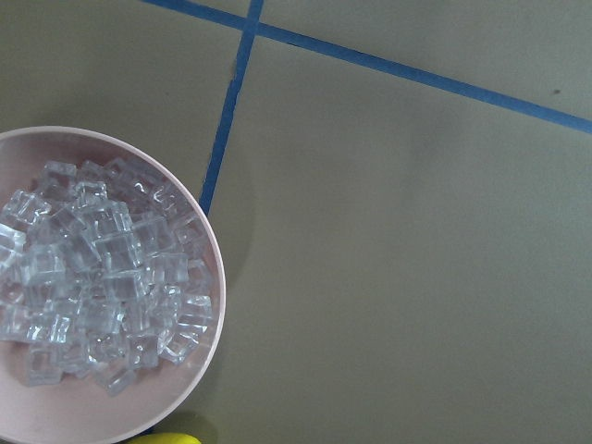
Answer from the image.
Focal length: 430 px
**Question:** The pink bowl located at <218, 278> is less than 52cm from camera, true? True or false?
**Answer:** true

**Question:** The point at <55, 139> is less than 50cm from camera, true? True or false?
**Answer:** true

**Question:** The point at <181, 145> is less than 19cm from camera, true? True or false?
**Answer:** false

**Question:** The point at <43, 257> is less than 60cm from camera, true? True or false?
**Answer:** true

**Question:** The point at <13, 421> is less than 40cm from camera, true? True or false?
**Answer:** true

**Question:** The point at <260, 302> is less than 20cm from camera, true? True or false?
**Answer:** false

